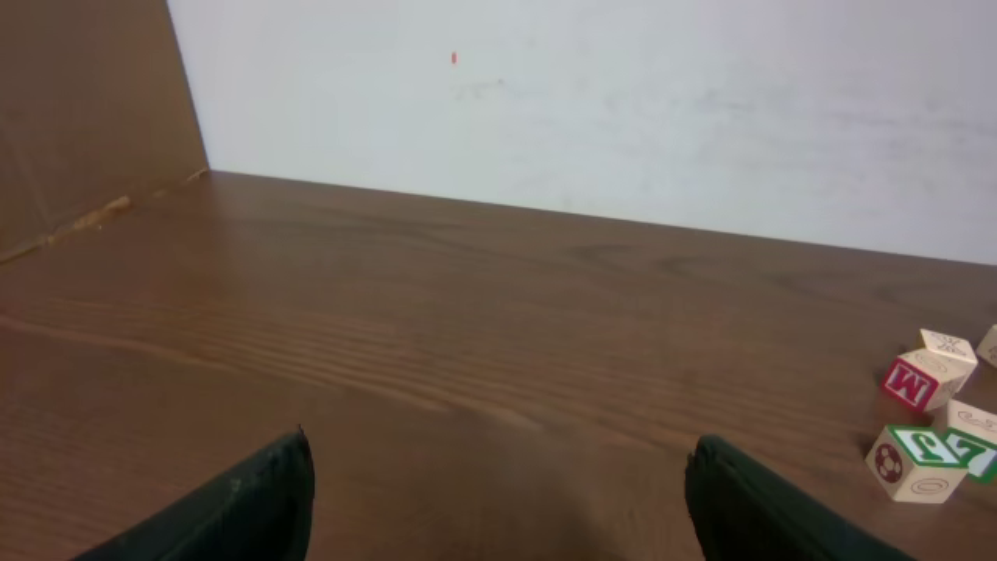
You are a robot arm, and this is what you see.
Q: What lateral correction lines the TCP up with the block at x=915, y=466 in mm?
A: right by 226
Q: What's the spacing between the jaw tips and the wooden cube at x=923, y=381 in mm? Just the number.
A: 376
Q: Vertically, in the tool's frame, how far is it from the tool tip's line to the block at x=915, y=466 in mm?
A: down by 139
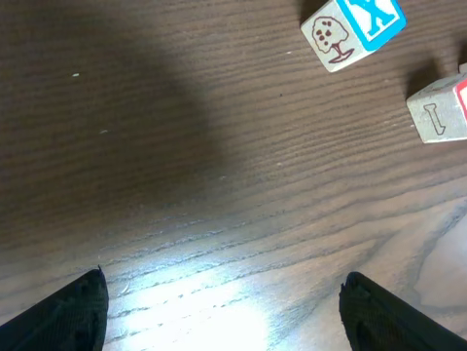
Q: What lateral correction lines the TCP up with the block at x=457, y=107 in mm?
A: right by 121
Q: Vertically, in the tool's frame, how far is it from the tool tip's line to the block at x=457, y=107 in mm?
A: up by 33
